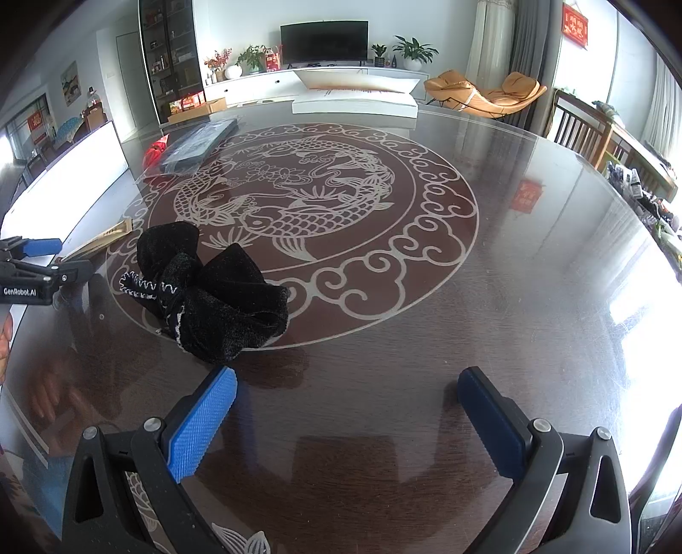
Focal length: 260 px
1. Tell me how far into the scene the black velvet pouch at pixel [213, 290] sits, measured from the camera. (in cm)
10.0 centimetres
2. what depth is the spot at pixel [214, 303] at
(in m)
0.092 metres
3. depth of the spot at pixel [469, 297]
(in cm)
14.0 centimetres
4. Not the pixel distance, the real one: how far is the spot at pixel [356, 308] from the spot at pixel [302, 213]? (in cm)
8.9 centimetres
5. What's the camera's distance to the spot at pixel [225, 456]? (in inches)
3.6 inches
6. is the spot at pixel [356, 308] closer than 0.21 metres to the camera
yes
